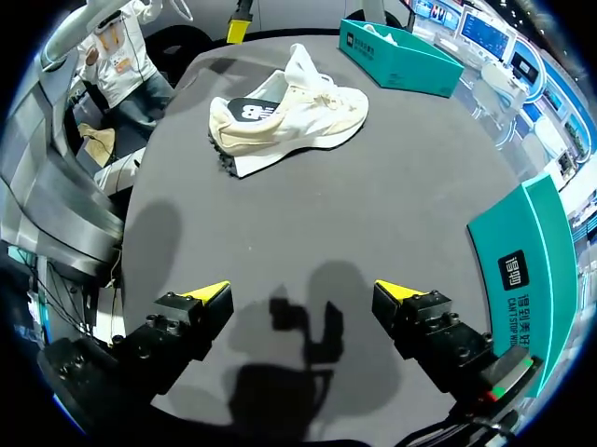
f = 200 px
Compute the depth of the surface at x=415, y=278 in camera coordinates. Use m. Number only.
0.229
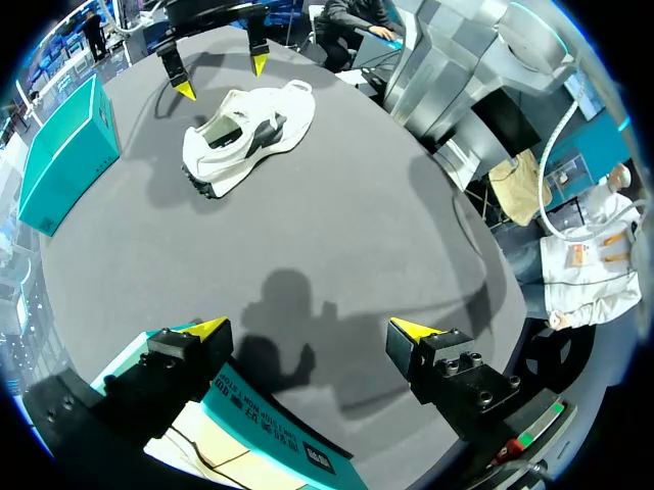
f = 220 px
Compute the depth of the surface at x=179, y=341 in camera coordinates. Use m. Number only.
0.062
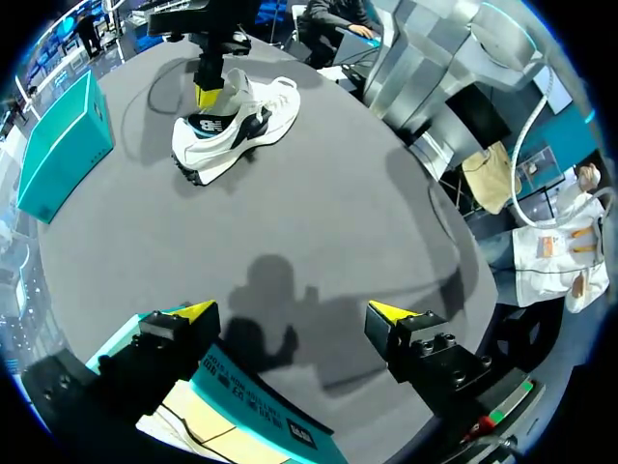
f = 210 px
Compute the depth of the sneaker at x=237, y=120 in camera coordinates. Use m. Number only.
0.268
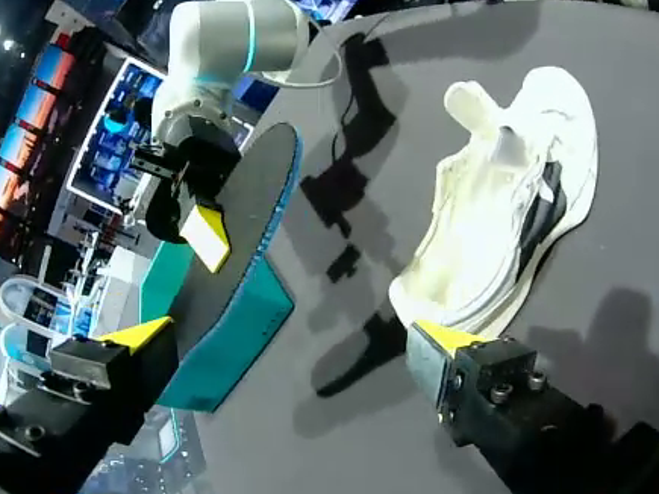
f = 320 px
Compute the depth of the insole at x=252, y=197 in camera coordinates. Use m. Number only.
0.177
